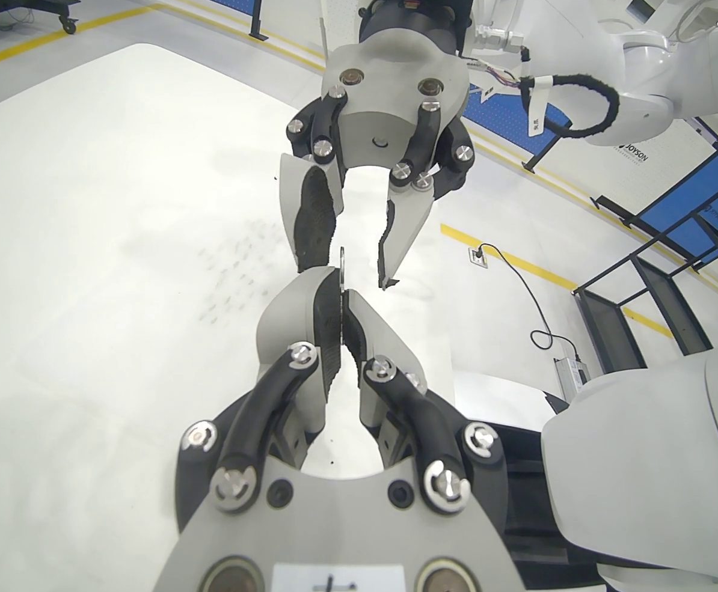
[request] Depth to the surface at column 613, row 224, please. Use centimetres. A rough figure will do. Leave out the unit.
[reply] 356
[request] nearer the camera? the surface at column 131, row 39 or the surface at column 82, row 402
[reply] surface at column 82, row 402
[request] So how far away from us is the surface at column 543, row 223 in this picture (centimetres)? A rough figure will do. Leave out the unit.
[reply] 256
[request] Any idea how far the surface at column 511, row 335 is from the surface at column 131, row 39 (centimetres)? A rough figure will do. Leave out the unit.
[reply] 307
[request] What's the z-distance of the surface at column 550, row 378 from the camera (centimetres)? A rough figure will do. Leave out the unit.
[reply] 146
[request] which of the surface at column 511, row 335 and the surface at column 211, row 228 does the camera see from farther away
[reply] surface at column 511, row 335
